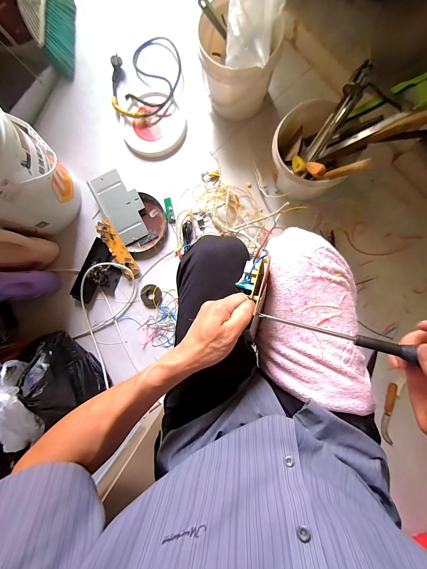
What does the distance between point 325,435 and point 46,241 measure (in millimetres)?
916

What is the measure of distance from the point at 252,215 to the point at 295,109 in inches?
12.22

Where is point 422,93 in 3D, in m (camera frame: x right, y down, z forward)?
(0.445, -0.406, 0.521)

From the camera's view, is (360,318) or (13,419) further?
(360,318)

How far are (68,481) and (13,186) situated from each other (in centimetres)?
65.9

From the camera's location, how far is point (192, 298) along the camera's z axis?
40.8cm

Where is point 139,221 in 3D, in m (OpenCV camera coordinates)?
(-0.248, -0.211, 0.824)

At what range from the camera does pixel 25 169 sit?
616mm

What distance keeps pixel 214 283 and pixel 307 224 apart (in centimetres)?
53.3

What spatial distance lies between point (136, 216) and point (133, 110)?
360 millimetres

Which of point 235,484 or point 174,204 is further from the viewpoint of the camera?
point 174,204

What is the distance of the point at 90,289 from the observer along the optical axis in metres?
0.818

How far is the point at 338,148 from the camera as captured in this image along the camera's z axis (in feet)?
2.082

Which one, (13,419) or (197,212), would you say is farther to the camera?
(197,212)

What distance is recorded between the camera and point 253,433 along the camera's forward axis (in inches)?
12.16

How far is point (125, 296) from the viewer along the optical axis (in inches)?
32.52

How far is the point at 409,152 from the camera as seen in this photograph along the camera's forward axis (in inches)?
27.76

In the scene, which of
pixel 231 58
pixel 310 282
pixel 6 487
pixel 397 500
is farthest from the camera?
pixel 397 500

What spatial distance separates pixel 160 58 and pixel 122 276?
0.767 meters

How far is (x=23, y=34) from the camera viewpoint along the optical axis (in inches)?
32.63

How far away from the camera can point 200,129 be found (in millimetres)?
840

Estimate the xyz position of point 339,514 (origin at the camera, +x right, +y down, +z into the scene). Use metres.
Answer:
(0.116, 0.213, 0.227)

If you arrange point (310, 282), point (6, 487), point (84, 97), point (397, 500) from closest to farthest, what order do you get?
point (6, 487), point (310, 282), point (397, 500), point (84, 97)
